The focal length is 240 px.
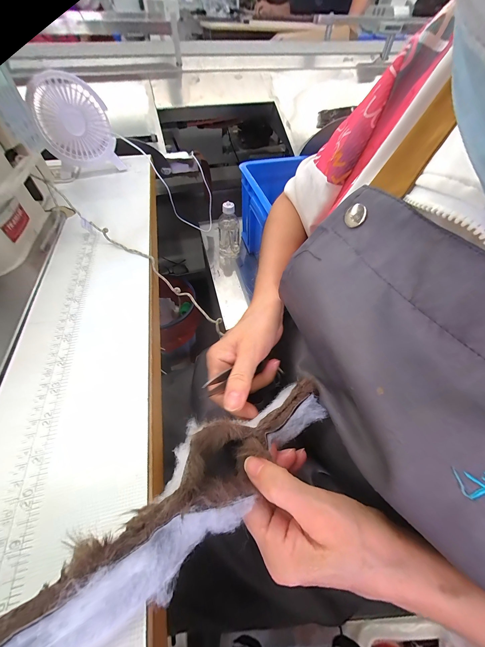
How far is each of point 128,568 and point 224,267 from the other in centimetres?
62.9

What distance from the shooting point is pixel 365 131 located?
197 mm

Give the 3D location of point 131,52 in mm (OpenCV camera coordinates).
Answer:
(-314, -765, 675)

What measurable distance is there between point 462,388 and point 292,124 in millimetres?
1176

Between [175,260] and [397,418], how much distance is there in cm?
103.1

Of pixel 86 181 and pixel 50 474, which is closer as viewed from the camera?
pixel 50 474

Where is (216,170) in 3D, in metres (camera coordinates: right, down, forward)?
(-0.170, -0.990, 1.547)

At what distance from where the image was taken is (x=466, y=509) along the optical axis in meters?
0.109

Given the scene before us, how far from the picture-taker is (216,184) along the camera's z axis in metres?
1.437

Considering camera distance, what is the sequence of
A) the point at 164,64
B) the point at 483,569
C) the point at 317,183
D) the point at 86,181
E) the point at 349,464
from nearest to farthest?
1. the point at 483,569
2. the point at 349,464
3. the point at 317,183
4. the point at 86,181
5. the point at 164,64

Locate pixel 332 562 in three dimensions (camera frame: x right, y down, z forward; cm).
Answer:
(5.0, 13.1, 13.1)

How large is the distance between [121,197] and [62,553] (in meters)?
0.515

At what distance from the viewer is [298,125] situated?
97.2 cm

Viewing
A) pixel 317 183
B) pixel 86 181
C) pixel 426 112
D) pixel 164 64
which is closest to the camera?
pixel 426 112

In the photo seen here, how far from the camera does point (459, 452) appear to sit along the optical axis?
11.1 cm

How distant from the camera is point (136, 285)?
0.288 meters

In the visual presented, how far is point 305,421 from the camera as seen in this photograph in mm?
190

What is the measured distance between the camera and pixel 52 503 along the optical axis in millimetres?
154

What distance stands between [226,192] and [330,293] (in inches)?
59.62

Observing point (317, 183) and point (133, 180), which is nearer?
point (317, 183)

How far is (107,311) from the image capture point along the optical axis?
0.259 metres

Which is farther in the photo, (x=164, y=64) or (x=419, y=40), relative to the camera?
(x=164, y=64)

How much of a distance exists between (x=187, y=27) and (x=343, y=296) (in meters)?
2.543
